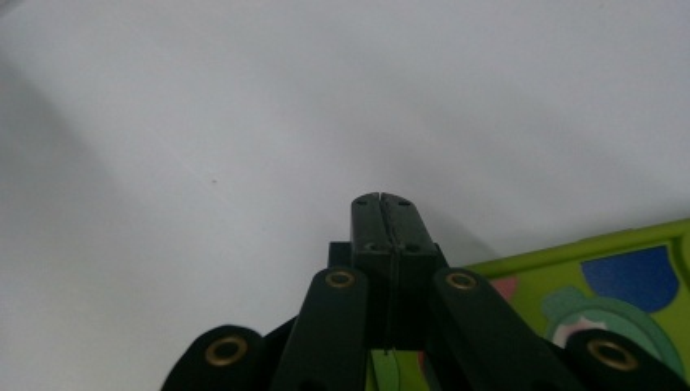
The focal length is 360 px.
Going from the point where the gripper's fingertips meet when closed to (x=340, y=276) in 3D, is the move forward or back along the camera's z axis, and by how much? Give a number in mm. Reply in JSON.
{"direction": "back", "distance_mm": 41}

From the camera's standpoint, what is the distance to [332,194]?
0.14 m

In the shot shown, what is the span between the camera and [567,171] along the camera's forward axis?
0.14 m

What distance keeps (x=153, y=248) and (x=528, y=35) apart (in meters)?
0.19

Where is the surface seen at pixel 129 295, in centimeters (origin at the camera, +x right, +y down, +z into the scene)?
(-8.4, 3.9, 13.7)

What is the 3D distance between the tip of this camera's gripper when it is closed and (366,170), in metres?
0.04

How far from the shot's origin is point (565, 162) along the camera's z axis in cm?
13.9

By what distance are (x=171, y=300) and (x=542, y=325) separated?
0.13m

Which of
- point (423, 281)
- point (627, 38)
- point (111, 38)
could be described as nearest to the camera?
point (423, 281)

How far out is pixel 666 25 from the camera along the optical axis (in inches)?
6.14

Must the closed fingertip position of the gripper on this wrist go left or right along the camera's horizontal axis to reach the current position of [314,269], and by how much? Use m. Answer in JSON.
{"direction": "left", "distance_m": 0.020}

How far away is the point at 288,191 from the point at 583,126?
0.12 m

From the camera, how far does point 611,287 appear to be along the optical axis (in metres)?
0.11

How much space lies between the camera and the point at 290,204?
14.4 cm

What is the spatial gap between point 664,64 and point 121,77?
0.25 m

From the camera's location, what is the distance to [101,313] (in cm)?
13.6

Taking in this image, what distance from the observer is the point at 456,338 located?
58mm

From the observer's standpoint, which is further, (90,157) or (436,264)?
(90,157)

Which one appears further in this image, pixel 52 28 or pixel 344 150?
pixel 52 28

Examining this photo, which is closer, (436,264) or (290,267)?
(436,264)

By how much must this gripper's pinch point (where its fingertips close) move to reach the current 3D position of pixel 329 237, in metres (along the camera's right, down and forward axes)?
(-0.015, 0.010, 0.026)

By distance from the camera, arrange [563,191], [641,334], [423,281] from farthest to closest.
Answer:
1. [563,191]
2. [641,334]
3. [423,281]

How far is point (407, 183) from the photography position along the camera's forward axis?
14.2 cm

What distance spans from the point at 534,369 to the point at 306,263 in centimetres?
9.6

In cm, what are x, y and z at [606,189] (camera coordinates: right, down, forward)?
(10.0, -0.2, 13.4)

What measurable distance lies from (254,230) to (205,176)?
0.03m

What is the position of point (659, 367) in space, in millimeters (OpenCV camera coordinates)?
(45, 25, 51)
